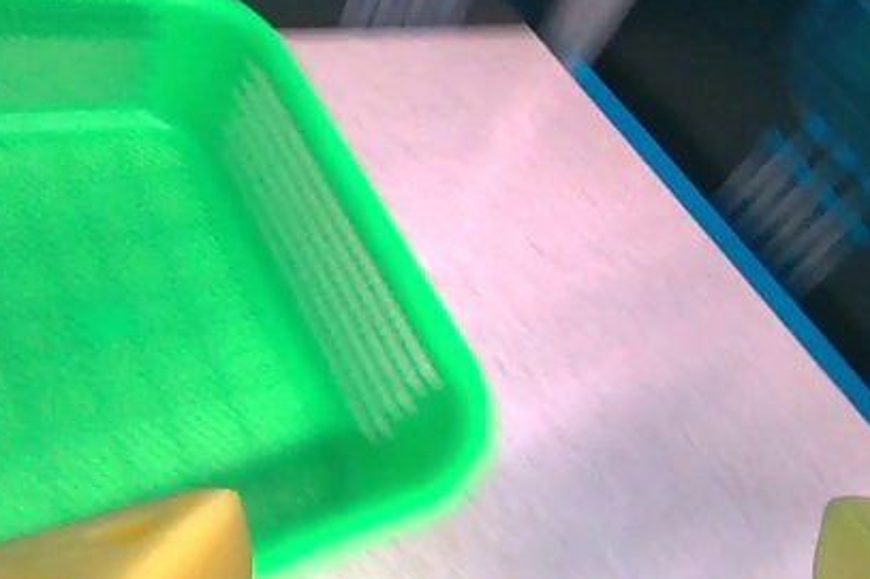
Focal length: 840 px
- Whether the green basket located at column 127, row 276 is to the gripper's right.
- no
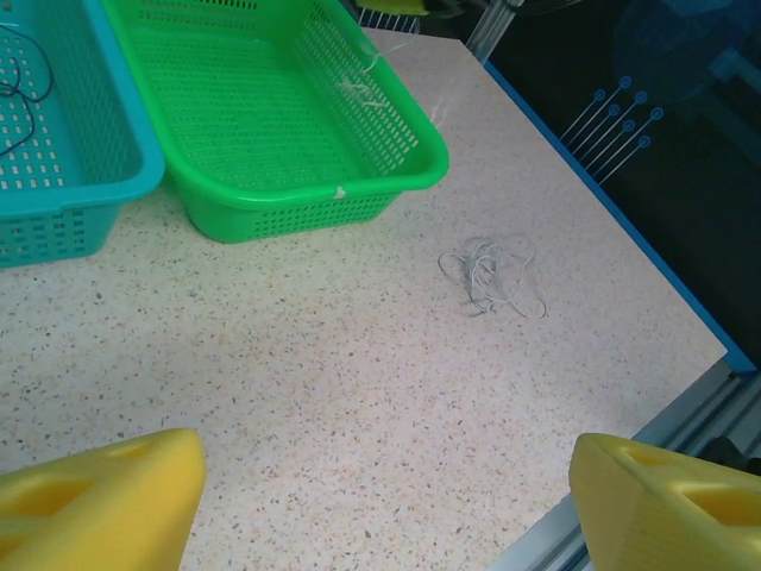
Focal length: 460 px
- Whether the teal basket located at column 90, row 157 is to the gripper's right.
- no
